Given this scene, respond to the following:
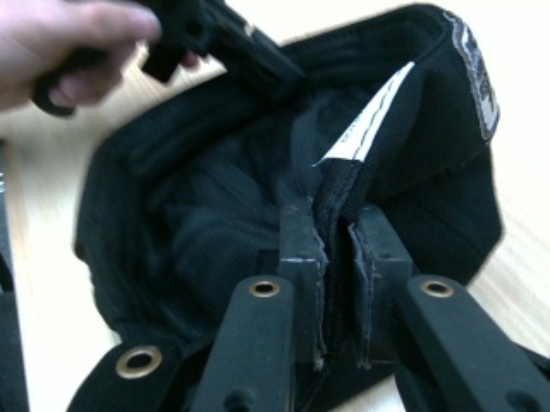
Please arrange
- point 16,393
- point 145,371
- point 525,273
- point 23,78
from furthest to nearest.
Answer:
point 16,393 → point 23,78 → point 525,273 → point 145,371

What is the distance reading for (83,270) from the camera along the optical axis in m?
0.189

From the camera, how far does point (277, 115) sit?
0.218 metres

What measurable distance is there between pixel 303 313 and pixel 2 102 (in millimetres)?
214

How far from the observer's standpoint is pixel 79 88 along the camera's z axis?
195 mm

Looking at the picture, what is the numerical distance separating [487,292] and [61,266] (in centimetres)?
20.6

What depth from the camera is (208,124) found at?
0.214 meters

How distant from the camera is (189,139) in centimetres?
21.5

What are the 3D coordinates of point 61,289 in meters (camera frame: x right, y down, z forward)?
(-0.103, 0.040, 0.184)

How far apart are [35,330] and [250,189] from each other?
0.391 ft

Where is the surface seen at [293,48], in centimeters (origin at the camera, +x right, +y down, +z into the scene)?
(1.0, -8.8, 20.8)

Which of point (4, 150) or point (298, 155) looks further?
point (4, 150)

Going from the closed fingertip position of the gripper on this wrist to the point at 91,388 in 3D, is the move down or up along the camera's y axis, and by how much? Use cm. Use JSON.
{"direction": "down", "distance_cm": 1.7}

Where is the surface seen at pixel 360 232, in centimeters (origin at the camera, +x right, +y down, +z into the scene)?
(2.1, 0.6, 9.0)

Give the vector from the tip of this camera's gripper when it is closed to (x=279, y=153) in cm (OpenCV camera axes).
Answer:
(-1.2, -3.8, 9.6)

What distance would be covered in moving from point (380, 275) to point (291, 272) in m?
0.019

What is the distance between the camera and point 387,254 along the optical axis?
78 mm

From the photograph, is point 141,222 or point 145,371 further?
point 141,222

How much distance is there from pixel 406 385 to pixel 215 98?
0.182 metres

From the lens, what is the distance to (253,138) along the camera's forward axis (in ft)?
0.714

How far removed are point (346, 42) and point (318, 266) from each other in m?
0.155

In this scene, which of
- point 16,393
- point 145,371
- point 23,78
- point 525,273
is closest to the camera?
point 145,371

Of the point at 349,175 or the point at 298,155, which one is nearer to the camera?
the point at 349,175

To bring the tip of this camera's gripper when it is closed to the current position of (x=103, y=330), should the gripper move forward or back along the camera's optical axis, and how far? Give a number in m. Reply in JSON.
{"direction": "forward", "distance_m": 0.058}

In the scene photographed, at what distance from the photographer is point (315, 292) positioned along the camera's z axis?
0.260 ft

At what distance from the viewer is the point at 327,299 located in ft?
0.290

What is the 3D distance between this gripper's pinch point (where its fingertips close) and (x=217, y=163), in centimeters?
11.8
